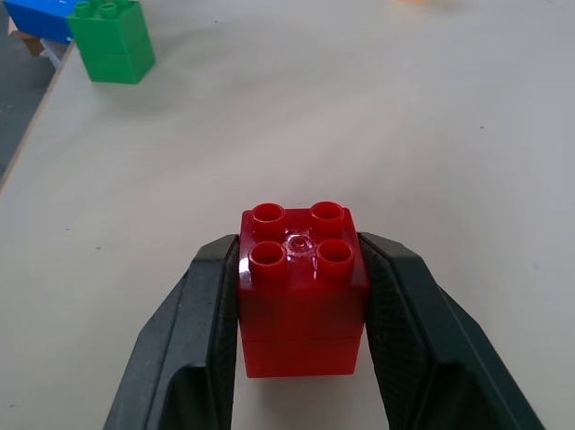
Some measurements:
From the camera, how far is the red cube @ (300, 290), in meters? 0.080 meters.
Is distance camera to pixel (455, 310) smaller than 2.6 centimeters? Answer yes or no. No.
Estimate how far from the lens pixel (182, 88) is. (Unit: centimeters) 22.6 centimeters.
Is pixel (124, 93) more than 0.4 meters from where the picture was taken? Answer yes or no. No.
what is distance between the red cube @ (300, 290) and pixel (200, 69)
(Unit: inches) 8.2 inches.
